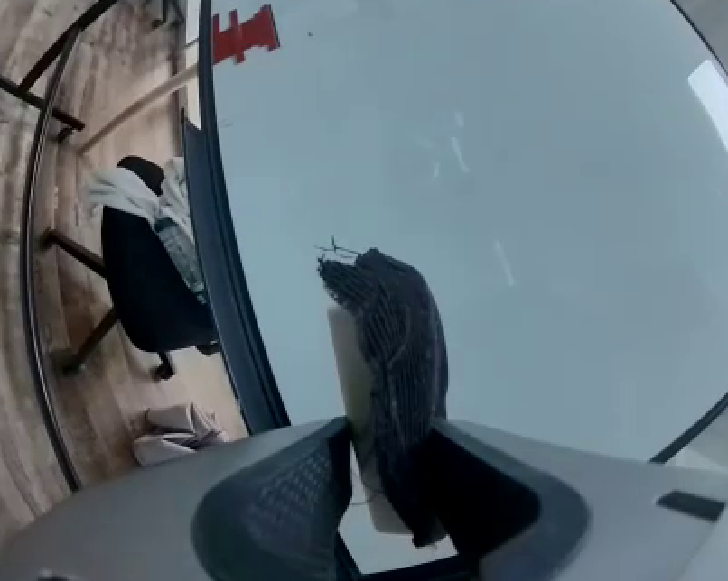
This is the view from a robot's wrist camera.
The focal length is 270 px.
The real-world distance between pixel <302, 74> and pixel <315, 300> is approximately 24.0 centimetres.
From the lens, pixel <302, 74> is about 24.4 centimetres away.
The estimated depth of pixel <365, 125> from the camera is 23.3 centimetres.
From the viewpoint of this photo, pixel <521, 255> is 21.2 centimetres away.
